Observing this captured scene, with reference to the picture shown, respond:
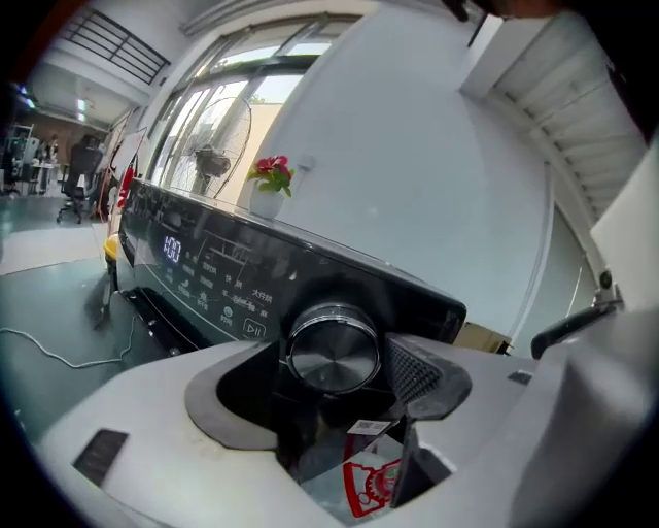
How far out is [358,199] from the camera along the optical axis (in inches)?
32.82

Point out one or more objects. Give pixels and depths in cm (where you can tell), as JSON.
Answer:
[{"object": "dial", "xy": [334, 349], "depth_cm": 8.3}, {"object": "lit display", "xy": [172, 250]}, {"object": "dark control panel", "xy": [212, 270], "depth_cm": 10.8}]

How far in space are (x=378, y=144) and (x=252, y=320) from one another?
41.81 inches

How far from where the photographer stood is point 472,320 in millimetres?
812

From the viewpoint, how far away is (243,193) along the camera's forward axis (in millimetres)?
895

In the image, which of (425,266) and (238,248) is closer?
(238,248)

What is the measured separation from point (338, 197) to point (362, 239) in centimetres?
28.0

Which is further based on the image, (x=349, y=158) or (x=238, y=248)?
(x=349, y=158)

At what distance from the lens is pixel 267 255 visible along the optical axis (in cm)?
11.1

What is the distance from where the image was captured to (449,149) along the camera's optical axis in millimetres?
723

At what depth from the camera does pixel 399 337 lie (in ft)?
0.269

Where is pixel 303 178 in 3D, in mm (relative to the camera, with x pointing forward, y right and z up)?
(858, -177, 501)

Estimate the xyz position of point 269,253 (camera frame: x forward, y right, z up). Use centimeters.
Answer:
(11.2, -4.8, 0.7)

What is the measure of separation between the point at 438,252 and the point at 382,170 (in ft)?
1.880

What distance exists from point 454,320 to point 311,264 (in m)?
0.126

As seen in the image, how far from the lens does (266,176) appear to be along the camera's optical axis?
0.298 metres

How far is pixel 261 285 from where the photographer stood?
107mm
